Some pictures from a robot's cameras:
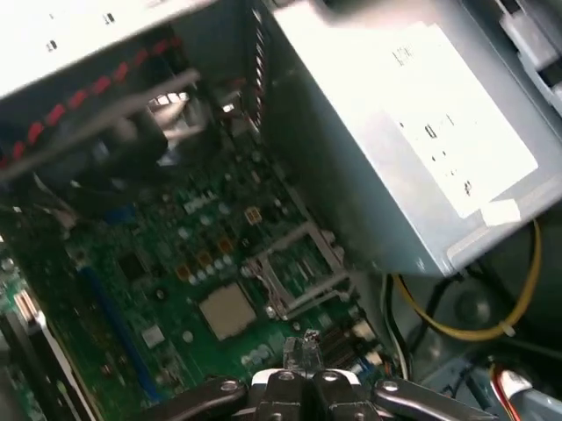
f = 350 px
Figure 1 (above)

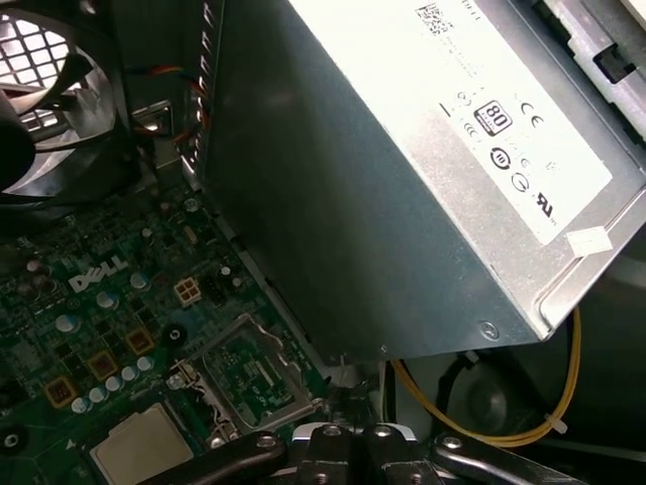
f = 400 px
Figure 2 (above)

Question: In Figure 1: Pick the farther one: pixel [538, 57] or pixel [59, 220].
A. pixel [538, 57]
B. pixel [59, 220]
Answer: B

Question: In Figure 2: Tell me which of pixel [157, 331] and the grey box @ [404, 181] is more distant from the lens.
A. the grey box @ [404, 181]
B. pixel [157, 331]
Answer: B

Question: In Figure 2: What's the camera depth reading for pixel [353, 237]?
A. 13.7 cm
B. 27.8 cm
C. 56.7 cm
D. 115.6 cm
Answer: A

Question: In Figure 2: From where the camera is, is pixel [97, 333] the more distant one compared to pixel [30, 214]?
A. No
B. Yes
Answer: B

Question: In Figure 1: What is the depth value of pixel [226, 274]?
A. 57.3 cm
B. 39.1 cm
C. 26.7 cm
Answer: C

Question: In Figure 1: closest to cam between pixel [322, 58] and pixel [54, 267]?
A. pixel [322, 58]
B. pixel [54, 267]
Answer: A

